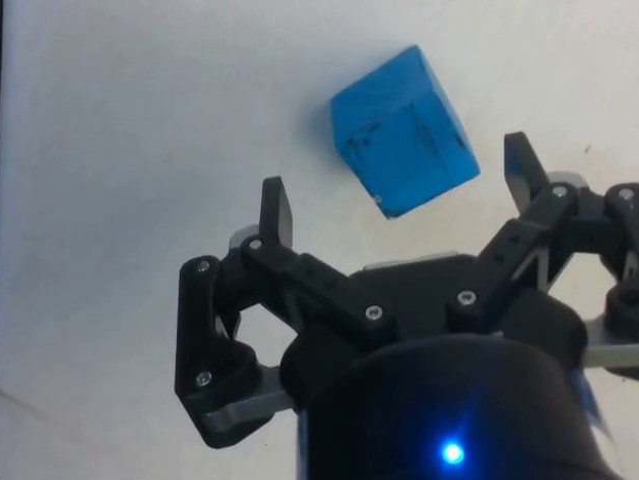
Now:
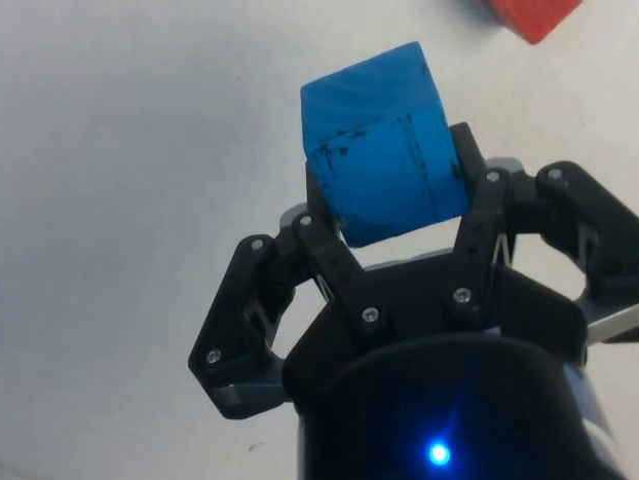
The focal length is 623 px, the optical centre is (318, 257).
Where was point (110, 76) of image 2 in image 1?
out of view
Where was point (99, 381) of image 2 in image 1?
[162, 305]
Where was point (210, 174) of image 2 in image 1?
[369, 55]
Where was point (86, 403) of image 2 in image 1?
[141, 328]
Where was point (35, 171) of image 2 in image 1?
[136, 15]
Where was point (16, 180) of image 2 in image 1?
[108, 24]
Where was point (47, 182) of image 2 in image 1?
[150, 34]
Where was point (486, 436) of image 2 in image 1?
on the gripper
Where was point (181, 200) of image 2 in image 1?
[321, 88]
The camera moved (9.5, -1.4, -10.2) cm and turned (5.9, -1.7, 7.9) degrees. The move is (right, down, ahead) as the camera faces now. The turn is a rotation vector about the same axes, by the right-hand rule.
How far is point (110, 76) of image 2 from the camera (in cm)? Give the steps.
Match in image 1: out of view, so can't triangulate
Depth ≈ 37.9 cm
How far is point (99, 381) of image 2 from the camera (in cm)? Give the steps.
Match in image 1: (162, 305)
Lens distortion: small
With the camera's turn undone = (162, 305) rotated by (-5.9, 1.7, -7.9) degrees = (192, 390)
Parallax in x = 192 - 99 = 93 px
Pixels from centre = 192 - 318 = -126 px
Depth = (focal length × move right - pixels from centre × move ahead) / parallax = (623 × 9.5 - (-126) × (-10.2)) / 93 = (5918.5 - 1285.2) / 93 = 4633.3 / 93 = 49.8 cm
